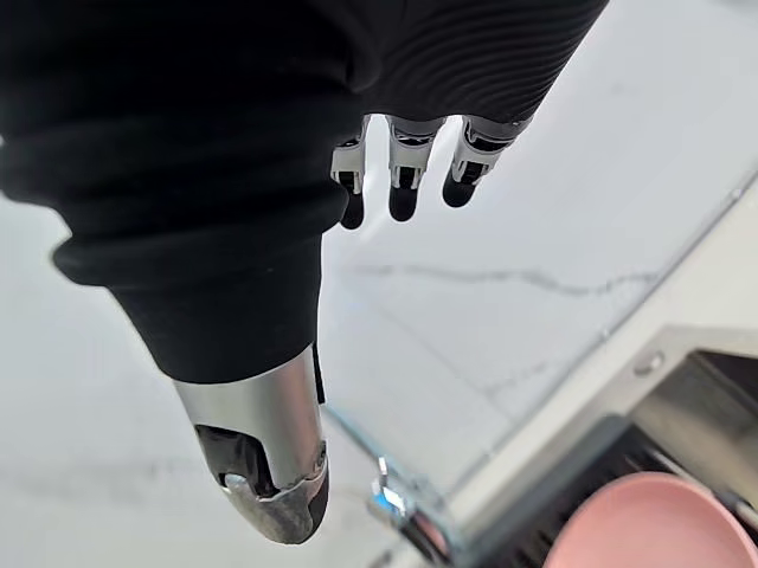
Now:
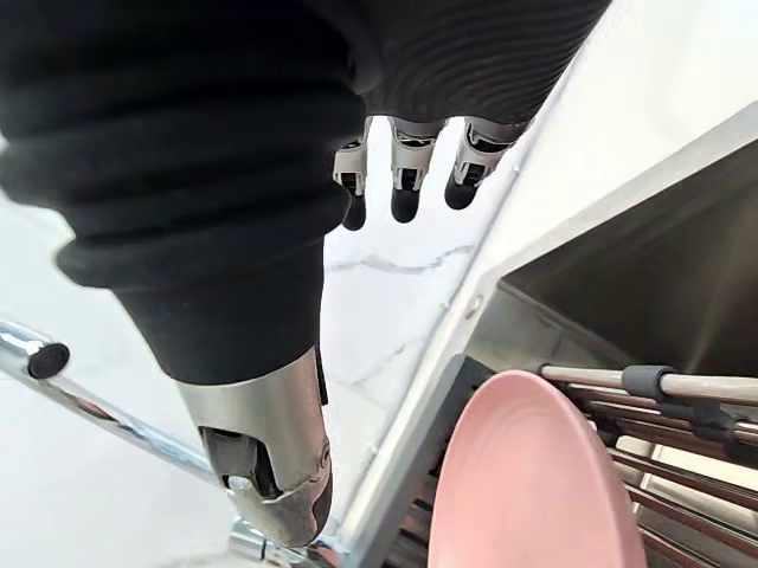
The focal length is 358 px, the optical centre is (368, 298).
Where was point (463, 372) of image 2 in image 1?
[622, 442]
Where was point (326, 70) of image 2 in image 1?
on the gripper
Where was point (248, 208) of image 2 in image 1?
on the gripper
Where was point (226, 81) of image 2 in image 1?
on the gripper
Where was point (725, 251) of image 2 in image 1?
out of view
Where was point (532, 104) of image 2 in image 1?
on the gripper
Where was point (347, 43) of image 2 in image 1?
on the gripper
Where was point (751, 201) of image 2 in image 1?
out of view
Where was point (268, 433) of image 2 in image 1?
on the gripper
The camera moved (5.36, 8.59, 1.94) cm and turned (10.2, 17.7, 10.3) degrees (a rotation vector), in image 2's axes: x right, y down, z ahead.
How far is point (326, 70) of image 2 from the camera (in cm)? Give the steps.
Match in image 1: it moves with the camera, so can't triangulate
Depth by eye ≈ 4.5 cm
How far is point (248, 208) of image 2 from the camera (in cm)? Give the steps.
Match in image 1: it moves with the camera, so can't triangulate
Depth by eye ≈ 4.3 cm
